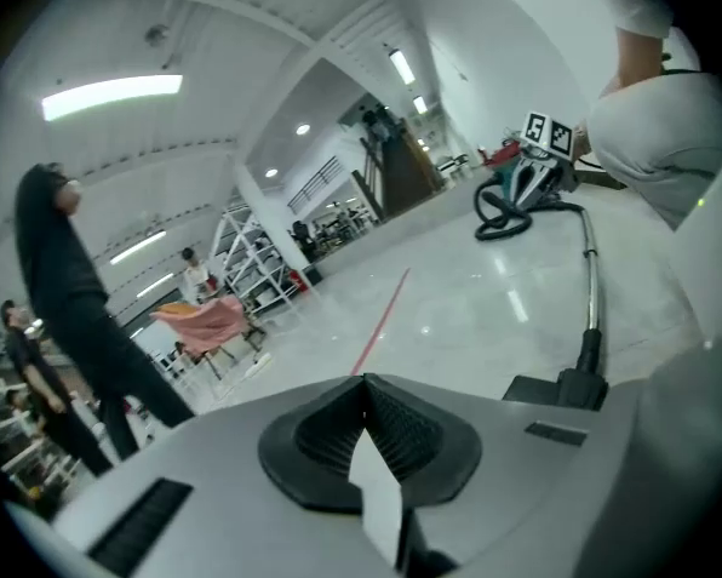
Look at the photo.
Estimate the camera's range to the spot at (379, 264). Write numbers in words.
One hundred seventy-nine centimetres.
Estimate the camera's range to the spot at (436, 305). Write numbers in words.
Sixty-eight centimetres.
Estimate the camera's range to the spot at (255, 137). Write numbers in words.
Two hundred seventeen centimetres.
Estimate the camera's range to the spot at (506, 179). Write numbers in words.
Eighty-seven centimetres.
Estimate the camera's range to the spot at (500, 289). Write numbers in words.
Fifty-four centimetres.
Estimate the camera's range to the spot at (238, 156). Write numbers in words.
Two hundred forty-one centimetres.
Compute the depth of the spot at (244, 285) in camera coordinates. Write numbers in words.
Four hundred twenty-eight centimetres.
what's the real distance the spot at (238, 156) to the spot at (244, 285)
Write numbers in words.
Three hundred three centimetres.
